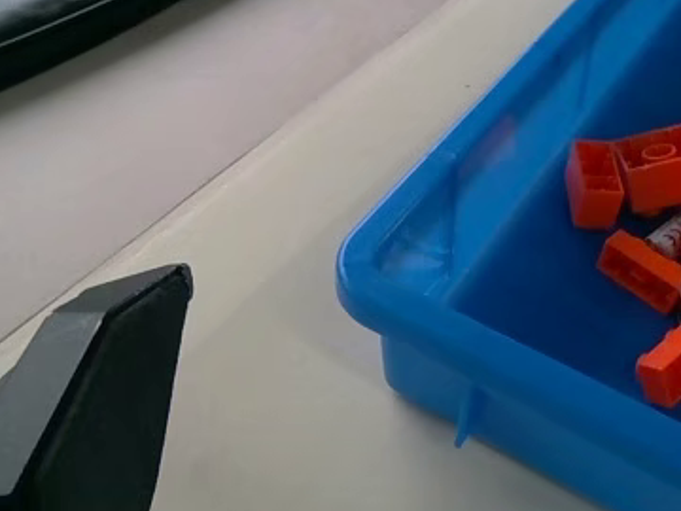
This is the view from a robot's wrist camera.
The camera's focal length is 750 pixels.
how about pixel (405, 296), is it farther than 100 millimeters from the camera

Yes.

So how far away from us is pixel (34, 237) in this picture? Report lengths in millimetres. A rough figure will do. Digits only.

256

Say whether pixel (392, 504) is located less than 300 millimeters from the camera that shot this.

Yes.

